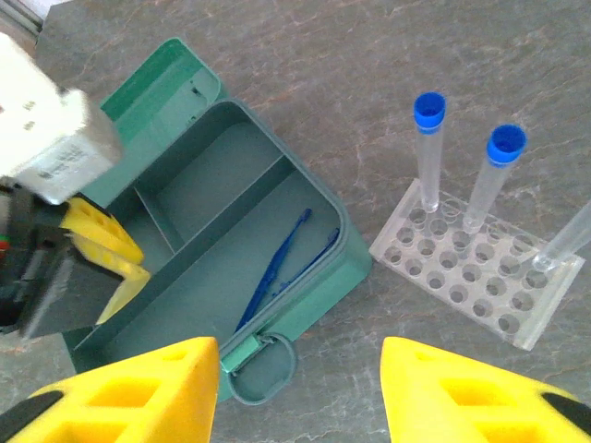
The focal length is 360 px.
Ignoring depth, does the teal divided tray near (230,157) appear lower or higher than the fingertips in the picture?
In the picture, the teal divided tray near (230,157) appears higher than the fingertips.
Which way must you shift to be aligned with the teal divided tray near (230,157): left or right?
The teal divided tray near (230,157) is positioned to the gripper's left.
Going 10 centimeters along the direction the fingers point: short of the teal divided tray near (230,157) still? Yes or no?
yes
